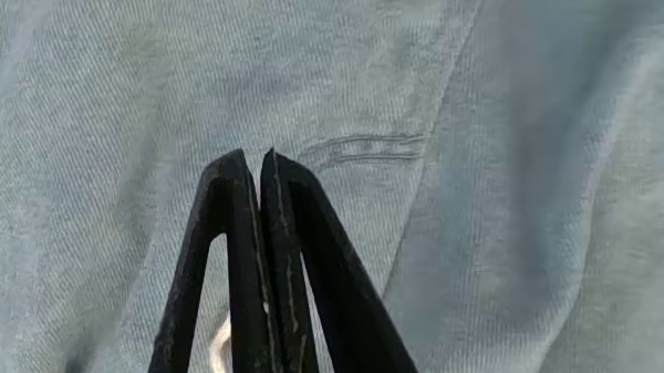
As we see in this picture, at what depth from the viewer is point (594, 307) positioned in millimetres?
206

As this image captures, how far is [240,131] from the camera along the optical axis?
204 mm

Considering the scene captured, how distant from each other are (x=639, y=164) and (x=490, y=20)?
0.05 meters

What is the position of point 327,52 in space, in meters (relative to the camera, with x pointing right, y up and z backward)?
(-0.002, 0.038, -0.203)

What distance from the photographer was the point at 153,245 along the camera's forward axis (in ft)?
0.69

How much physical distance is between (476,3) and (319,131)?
5.4cm

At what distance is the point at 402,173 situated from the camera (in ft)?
0.68

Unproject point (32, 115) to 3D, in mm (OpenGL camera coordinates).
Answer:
(-91, 22, -204)

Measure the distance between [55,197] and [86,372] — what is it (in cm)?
5.6

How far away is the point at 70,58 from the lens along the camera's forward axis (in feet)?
0.66

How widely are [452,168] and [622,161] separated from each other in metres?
0.04

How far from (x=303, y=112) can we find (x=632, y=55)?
85mm

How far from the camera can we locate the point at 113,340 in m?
0.21

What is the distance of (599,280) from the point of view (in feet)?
0.67

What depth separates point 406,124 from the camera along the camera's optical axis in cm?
20.5

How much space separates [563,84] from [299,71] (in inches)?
2.74

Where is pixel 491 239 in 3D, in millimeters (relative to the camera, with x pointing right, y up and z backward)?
(41, -14, -204)

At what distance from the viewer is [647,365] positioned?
0.683 feet
